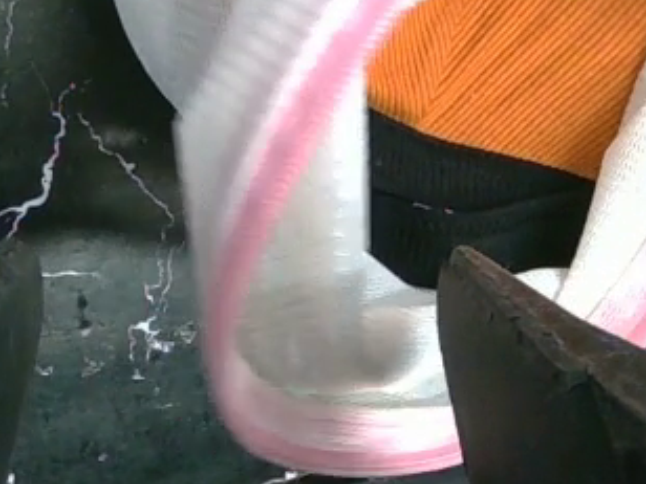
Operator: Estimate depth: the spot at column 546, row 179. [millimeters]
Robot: Around 217 mm.
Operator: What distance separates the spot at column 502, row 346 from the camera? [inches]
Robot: It's 4.6 in away.
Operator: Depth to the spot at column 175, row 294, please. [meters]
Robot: It's about 0.229 m away.
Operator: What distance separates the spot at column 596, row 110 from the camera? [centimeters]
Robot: Estimated at 21.5 cm.
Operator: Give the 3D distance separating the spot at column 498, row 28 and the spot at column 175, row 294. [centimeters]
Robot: Somewhere around 10.1 cm.
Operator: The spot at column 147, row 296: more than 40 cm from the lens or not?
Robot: no
